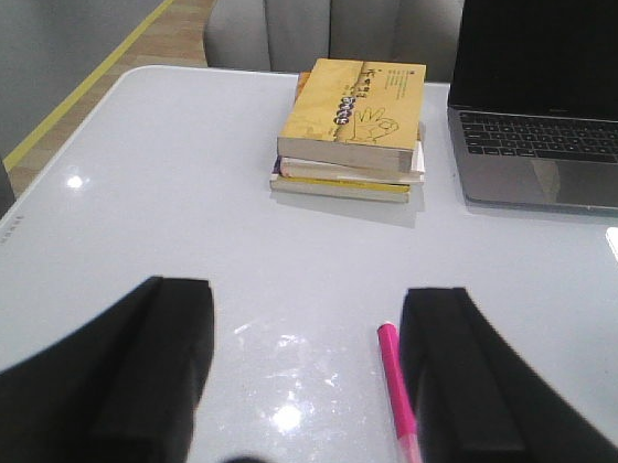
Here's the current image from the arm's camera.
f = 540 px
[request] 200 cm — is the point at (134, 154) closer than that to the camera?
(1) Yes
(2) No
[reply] (1)
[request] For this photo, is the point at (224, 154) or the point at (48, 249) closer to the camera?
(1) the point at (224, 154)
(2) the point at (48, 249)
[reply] (2)
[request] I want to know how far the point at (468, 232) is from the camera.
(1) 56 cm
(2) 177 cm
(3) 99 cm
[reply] (1)
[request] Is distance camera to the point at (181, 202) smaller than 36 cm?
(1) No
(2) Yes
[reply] (1)
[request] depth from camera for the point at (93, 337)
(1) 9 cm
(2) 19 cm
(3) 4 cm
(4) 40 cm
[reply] (1)
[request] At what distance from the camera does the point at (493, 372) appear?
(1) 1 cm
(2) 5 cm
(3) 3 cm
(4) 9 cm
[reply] (4)
